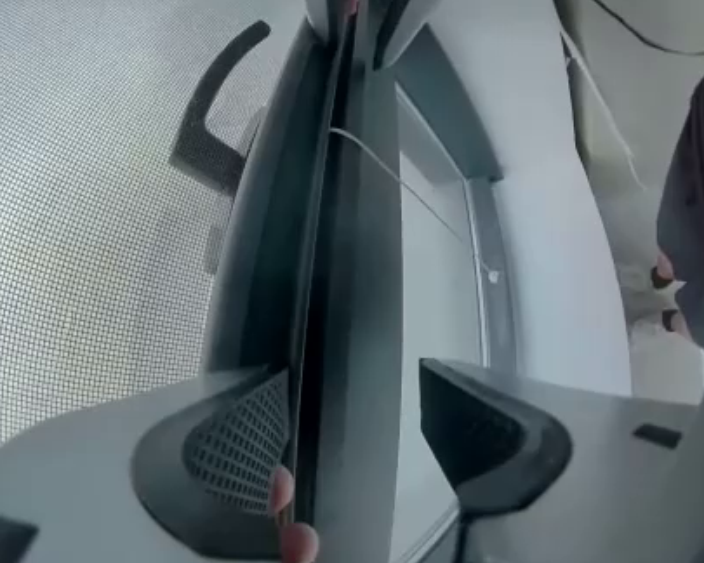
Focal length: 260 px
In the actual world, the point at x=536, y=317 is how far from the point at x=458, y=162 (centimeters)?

48.8 cm

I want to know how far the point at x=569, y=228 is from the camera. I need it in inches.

23.8 in

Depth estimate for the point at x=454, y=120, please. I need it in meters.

0.551 m

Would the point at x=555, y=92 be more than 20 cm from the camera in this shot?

yes

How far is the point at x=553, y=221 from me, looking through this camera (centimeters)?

63.0 cm

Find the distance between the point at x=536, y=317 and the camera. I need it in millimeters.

623 mm

